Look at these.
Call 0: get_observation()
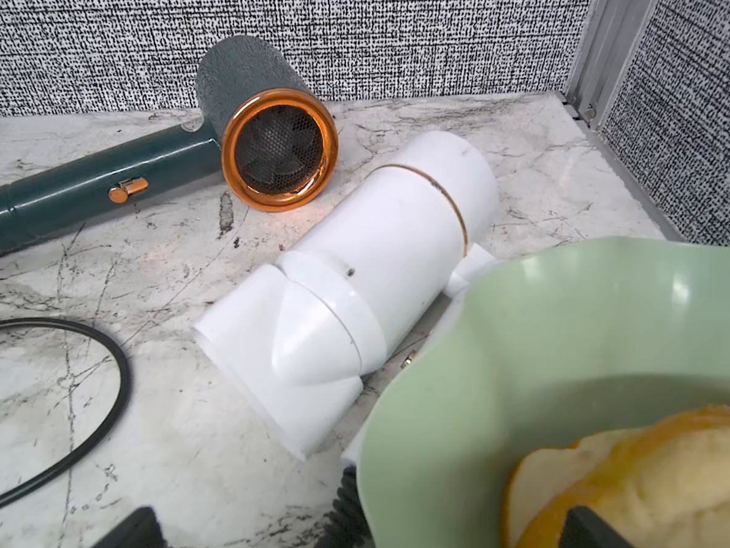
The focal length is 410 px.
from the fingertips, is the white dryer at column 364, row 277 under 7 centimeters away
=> no
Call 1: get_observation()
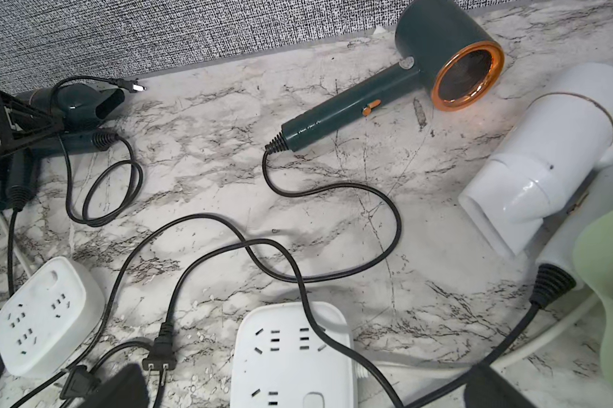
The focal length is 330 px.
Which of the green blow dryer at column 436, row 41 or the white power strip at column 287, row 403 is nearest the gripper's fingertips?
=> the white power strip
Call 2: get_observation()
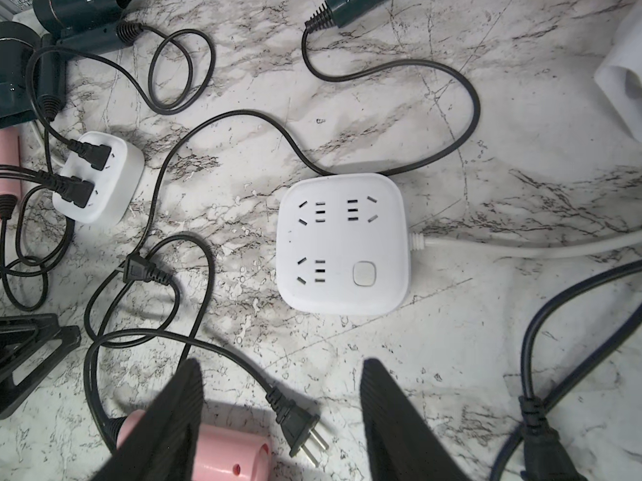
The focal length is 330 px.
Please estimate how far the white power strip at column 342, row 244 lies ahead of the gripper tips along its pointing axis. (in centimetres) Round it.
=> around 14 centimeters
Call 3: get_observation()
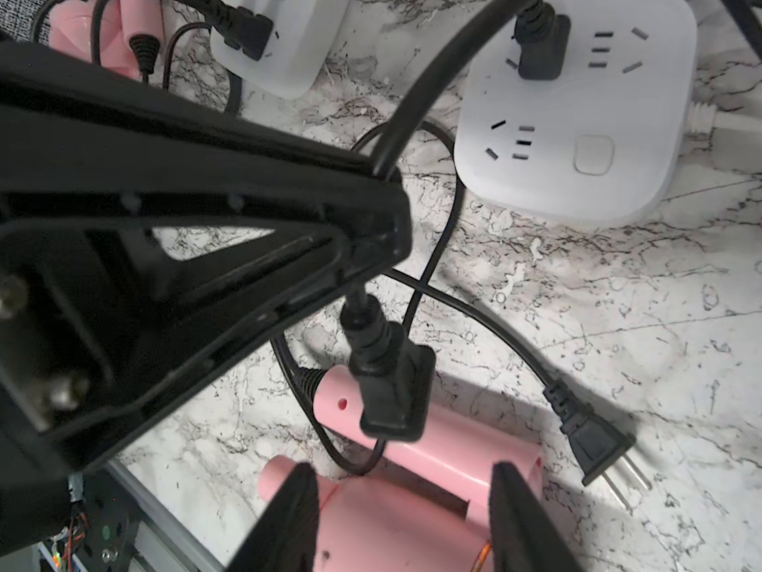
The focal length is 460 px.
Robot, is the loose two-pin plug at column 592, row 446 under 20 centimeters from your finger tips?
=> yes
